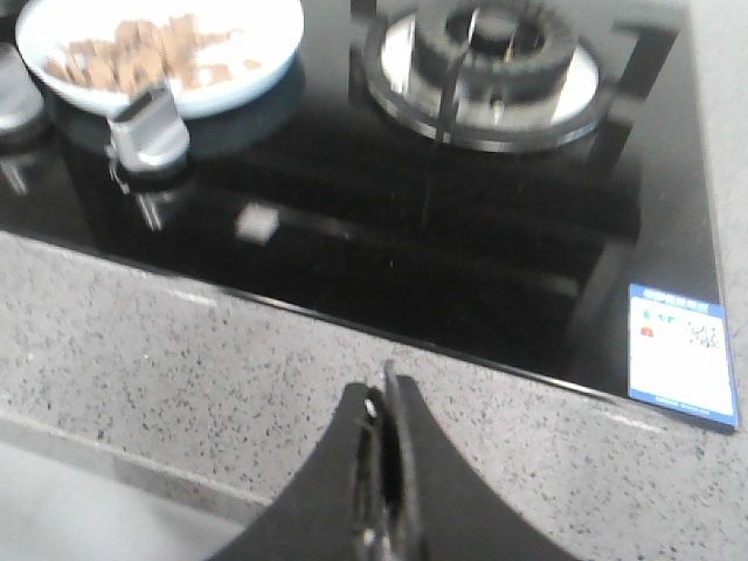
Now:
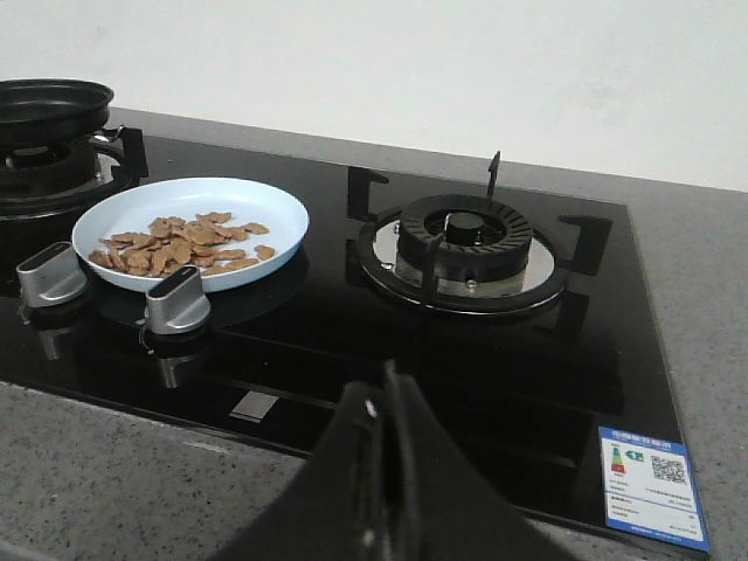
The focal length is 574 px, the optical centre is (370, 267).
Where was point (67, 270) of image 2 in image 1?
[18, 88]
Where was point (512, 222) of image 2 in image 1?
[553, 30]
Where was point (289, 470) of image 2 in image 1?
[286, 329]
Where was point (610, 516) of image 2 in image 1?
[633, 386]
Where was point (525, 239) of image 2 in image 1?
[566, 53]
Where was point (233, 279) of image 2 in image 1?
[213, 105]
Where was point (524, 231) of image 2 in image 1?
[566, 44]
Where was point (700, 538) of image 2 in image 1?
[730, 411]
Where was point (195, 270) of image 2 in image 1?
[167, 92]
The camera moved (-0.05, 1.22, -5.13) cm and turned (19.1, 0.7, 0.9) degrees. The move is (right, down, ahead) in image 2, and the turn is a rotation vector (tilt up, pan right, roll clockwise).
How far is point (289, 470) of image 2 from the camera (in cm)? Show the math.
Match in image 1: (286, 329)
Lens distortion: small
With the camera's turn undone = (286, 329) rotated by (-19.1, -0.7, -0.9) degrees = (273, 540)
Parallax in y = 540 - 470 = 70 px
Pixels from centre = 540 - 267 = 273 px
Depth = (focal length × move down - pixels from centre × move ahead) / parallax = (574 × 1.22 - 273 × (-5.13)) / 70 = (700.28 - (-1400.49)) / 70 = 2100.77 / 70 = 30.0 cm
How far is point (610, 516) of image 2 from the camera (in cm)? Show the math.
Match in image 1: (633, 386)
Lens distortion: small
With the camera's turn undone = (633, 386) rotated by (-19.1, -0.7, -0.9) degrees = (664, 603)
Parallax in y = 603 - 516 = 87 px
Pixels from centre = 603 - 267 = 336 px
Depth = (focal length × move down - pixels from centre × move ahead) / parallax = (574 × 1.22 - 336 × (-5.13)) / 87 = (700.28 - (-1723.68)) / 87 = 2423.96 / 87 = 27.9 cm
